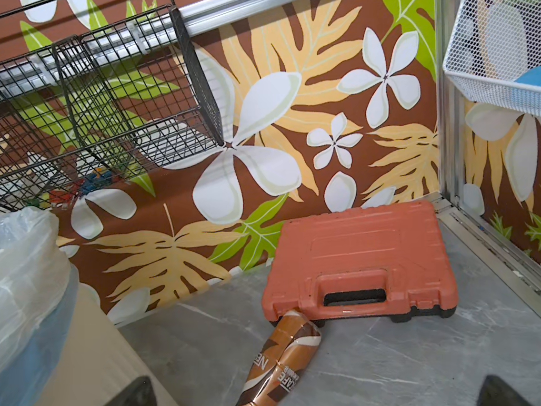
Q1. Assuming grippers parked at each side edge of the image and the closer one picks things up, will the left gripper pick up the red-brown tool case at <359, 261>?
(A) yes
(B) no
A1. (B) no

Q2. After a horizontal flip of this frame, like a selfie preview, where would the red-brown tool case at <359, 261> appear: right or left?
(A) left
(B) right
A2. (A) left

